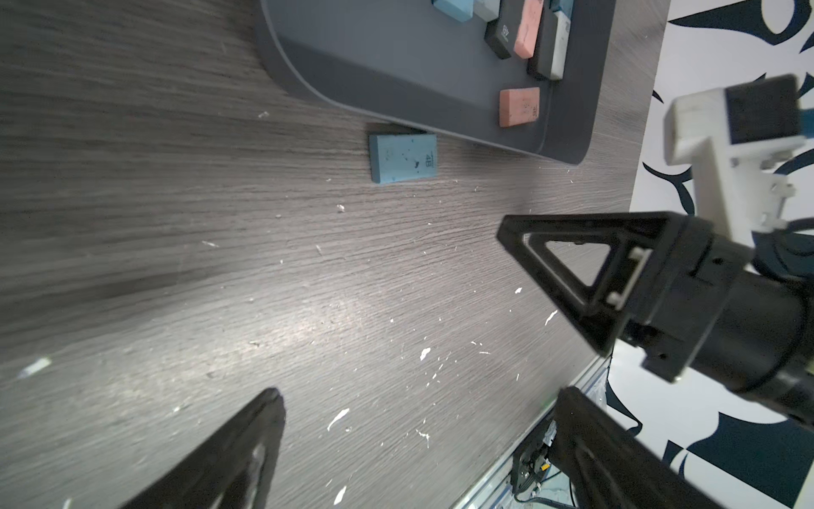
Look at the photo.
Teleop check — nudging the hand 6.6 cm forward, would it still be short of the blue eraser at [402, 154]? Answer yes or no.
Yes
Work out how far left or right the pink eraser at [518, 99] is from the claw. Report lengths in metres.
Right 0.083 m
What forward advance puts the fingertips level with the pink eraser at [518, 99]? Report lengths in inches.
7.4 in
